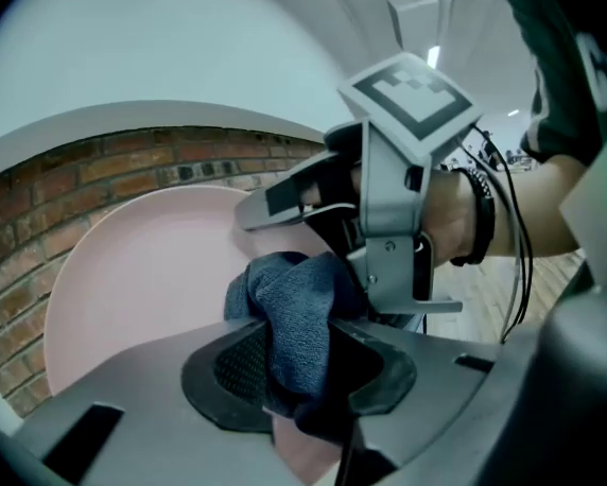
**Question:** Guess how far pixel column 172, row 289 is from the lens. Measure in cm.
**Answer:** 11.7 cm

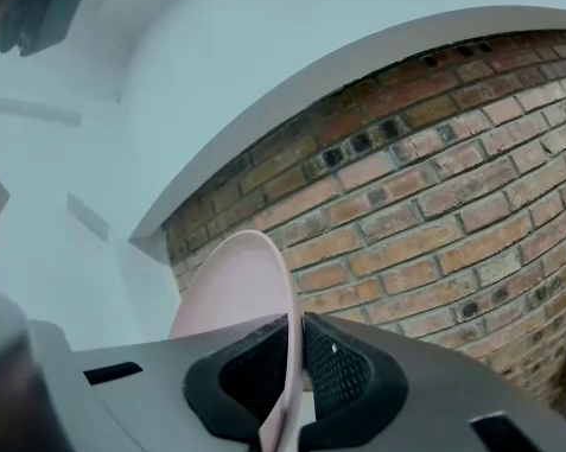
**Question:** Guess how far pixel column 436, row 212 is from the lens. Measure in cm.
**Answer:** 27.2 cm

